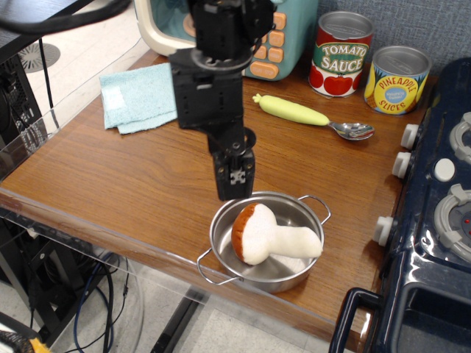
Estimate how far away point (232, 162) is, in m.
0.309
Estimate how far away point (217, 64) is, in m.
0.284
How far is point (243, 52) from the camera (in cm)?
29.2
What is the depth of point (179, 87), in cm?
29.3
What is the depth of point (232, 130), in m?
0.307
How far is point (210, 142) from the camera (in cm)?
38.1
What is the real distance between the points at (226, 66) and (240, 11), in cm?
3.4
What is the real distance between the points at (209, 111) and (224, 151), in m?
0.030
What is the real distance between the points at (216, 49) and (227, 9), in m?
0.029
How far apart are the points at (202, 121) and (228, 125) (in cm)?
1.9
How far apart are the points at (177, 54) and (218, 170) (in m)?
0.082
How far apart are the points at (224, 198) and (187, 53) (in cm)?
11.1
